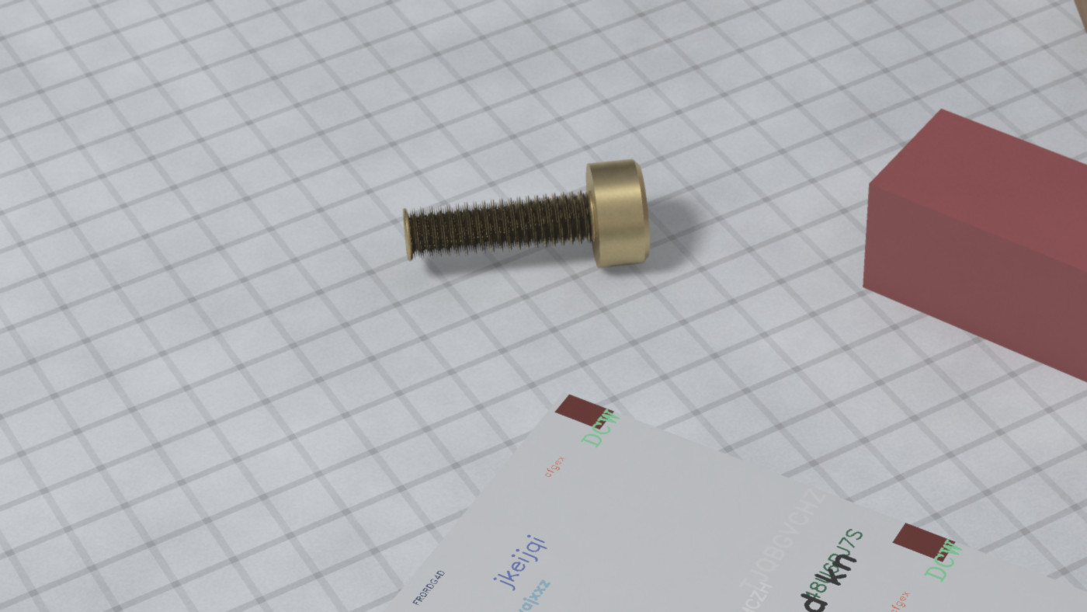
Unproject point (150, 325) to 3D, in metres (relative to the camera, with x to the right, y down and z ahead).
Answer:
(-0.113, 0.006, 0.808)

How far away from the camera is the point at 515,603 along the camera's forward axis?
69.2cm

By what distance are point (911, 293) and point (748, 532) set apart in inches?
4.81

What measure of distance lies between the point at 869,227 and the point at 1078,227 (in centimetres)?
6.0

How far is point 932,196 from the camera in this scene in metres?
0.780

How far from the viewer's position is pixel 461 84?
887 millimetres

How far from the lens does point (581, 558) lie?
0.703 m

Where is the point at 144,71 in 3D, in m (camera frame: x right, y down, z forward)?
(-0.127, -0.075, 0.897)

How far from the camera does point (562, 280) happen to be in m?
0.817

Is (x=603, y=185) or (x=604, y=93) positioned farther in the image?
(x=604, y=93)

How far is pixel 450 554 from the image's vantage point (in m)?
0.705

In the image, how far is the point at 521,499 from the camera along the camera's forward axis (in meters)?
0.719

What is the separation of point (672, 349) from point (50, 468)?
17.6 centimetres

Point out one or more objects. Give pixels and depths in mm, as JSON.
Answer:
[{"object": "bolt", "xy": [553, 218], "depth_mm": 808}]

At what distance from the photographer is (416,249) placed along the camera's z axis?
0.806 metres

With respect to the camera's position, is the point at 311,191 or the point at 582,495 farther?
the point at 311,191

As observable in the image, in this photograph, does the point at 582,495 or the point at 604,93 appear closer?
the point at 582,495

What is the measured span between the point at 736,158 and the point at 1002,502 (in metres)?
0.160
